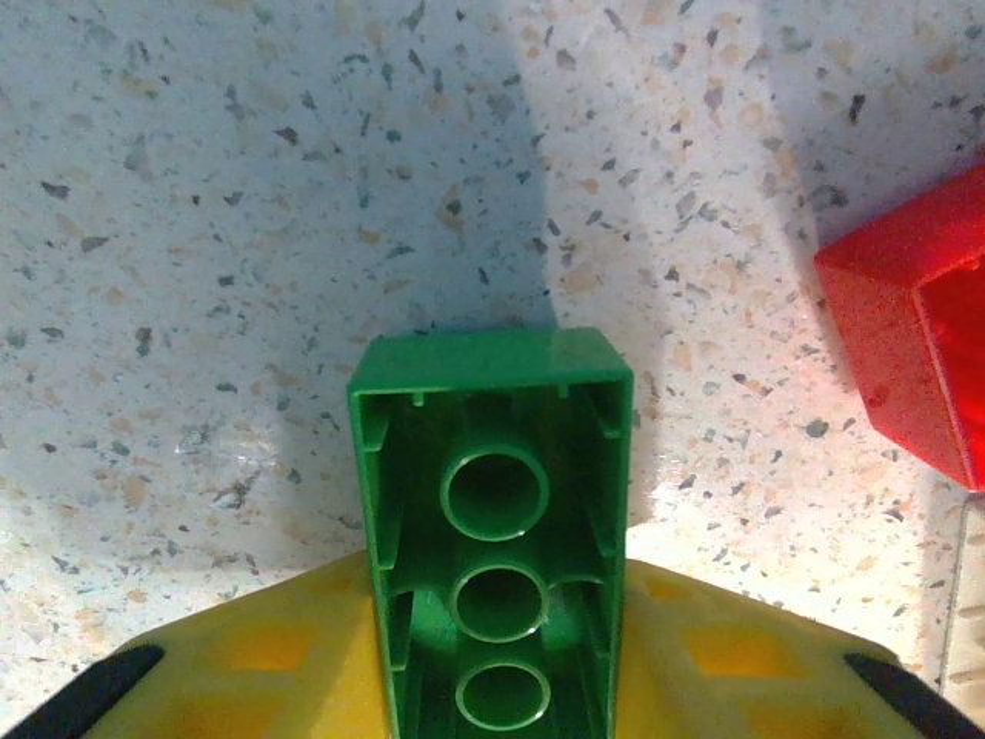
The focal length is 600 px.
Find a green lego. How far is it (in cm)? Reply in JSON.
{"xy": [490, 434], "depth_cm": 7.3}
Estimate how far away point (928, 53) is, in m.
0.079
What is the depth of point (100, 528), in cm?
9.4
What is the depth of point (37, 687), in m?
0.103
